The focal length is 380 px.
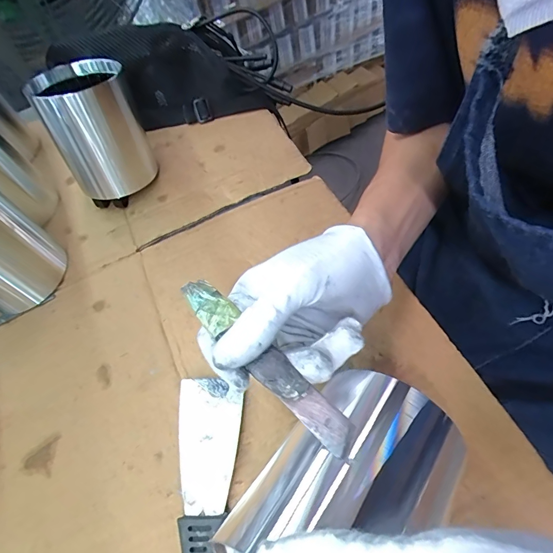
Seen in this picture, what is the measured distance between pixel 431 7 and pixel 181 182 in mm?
285

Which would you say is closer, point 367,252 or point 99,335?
point 367,252

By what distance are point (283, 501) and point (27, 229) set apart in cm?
34.6

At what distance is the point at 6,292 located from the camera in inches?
14.01

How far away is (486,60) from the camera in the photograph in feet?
0.66

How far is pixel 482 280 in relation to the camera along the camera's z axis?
1.191ft

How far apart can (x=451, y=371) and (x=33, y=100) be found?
1.425 feet

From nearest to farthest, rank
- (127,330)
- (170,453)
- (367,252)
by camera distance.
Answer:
(367,252) → (170,453) → (127,330)

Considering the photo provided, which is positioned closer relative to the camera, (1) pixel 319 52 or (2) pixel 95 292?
(2) pixel 95 292

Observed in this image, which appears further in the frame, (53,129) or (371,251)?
(53,129)

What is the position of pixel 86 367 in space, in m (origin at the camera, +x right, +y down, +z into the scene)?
(-0.164, 0.078, 0.327)

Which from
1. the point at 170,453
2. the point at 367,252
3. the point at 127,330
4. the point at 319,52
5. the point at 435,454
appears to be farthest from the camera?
the point at 319,52

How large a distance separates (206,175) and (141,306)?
0.17 m

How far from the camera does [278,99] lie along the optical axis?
47.0 cm

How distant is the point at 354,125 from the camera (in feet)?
5.37

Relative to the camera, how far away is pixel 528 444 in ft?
0.83

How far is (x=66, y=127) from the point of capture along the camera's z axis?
37.5 centimetres

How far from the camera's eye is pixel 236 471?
266 mm

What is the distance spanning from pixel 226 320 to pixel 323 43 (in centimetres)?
171.3

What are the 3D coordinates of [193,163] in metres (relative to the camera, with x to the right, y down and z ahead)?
(-0.097, -0.133, 0.444)

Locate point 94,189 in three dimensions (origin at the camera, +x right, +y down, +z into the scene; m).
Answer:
(-0.204, -0.097, 0.424)

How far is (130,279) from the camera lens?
37.1cm

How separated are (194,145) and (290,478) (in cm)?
39.4
